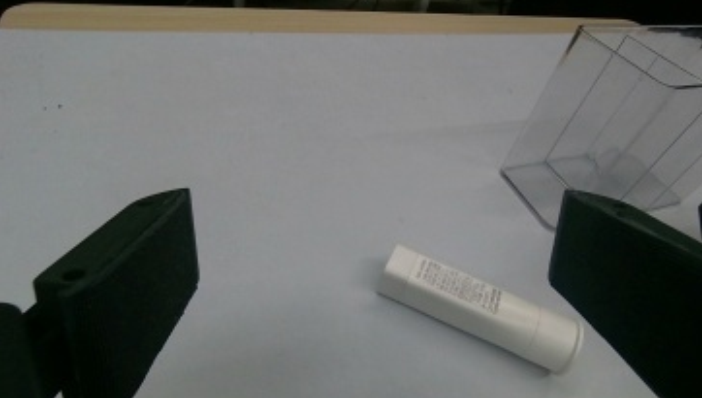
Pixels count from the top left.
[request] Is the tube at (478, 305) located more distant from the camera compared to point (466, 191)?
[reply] no
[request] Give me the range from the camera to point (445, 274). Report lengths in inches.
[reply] Approximately 7.8in.
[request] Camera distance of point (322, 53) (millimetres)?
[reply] Maybe 373mm.
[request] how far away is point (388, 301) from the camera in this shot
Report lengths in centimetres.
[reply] 20.9cm from the camera.
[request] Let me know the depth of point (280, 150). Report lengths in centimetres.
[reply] Approximately 27.4cm.
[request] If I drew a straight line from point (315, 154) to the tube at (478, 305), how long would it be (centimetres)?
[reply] They're about 14.3cm apart.
